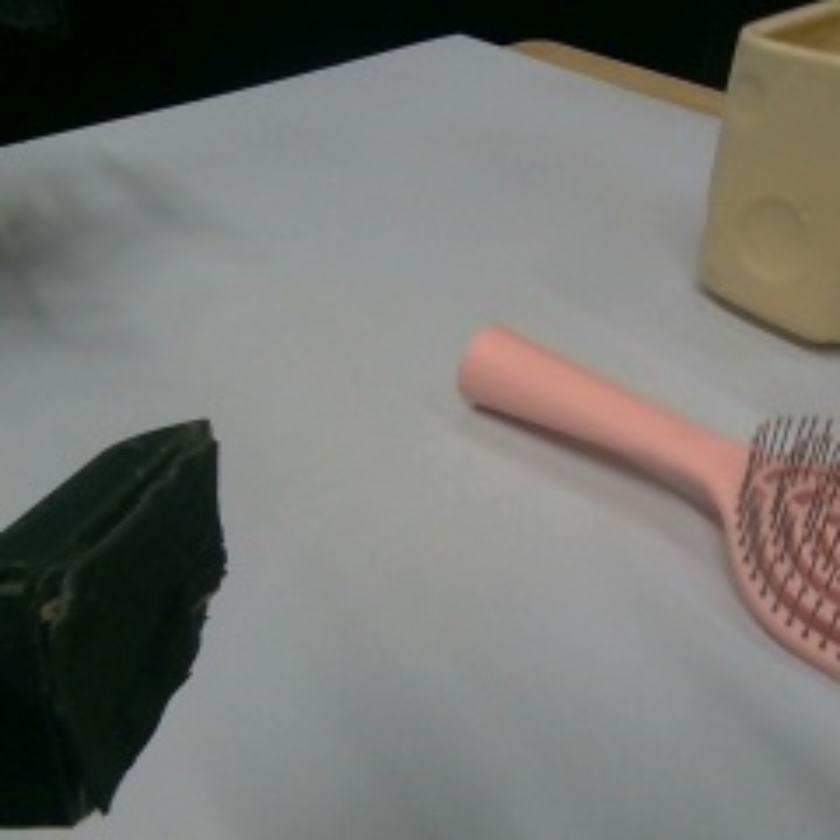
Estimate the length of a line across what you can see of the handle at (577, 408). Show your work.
Actual size ≈ 10.1 cm
Endpoints: (467, 354), (737, 487)
Size in the image = √((737 − 467)² + (487 − 354)²) = 301 px
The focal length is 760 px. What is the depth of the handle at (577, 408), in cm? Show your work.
Distance = focal length × actual size / size in the image = 760 × 10.1 / 301 = 25.5 cm
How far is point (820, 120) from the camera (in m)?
0.26
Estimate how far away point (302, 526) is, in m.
0.25
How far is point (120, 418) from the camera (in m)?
0.29
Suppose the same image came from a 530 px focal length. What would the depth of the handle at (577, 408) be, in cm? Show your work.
Distance = focal length × actual size / size in the image = 530 × 10.1 / 301 = 17.8 cm
